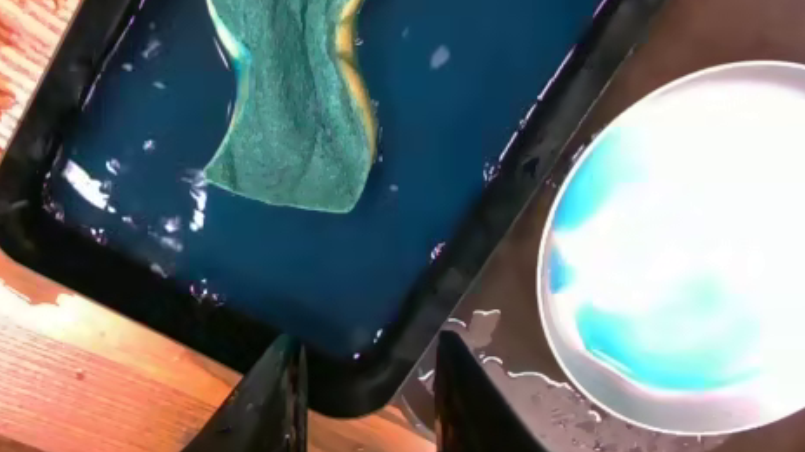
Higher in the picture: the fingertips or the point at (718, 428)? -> The fingertips.
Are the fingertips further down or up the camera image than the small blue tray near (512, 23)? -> Down.
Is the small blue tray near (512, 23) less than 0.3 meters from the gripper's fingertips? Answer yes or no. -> Yes.
